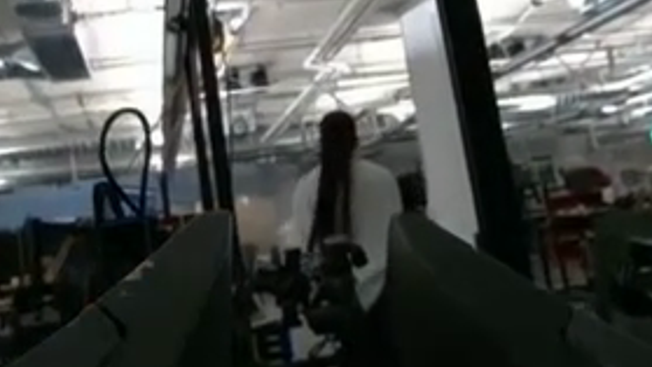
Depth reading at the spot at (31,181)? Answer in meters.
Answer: approximately 5.87m
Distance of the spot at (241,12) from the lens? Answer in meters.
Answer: approximately 5.21m
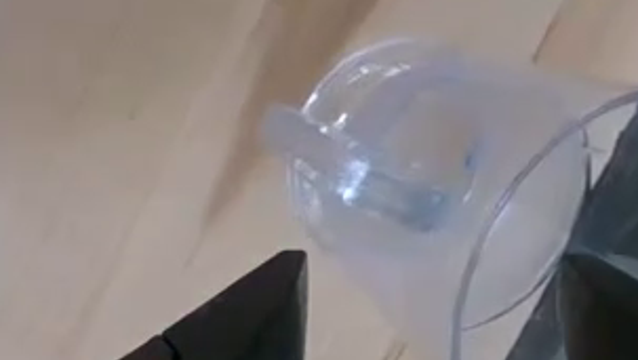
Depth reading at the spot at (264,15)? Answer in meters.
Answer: approximately 0.16m
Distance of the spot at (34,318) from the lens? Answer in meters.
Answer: approximately 0.16m
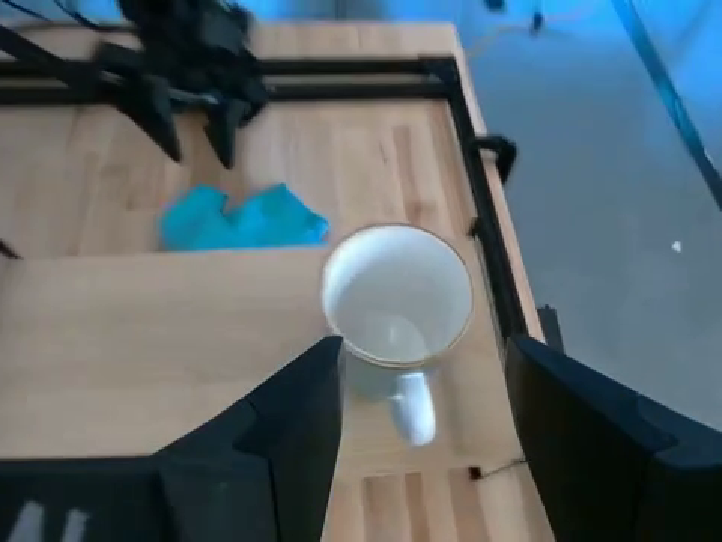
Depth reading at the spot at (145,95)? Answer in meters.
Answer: approximately 0.48m
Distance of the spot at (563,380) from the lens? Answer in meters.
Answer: approximately 0.08m
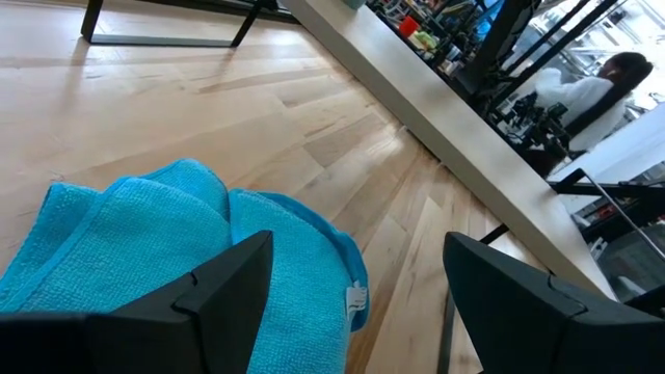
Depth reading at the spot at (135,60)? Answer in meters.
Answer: approximately 0.31m
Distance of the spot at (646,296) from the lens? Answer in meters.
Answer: approximately 0.18m
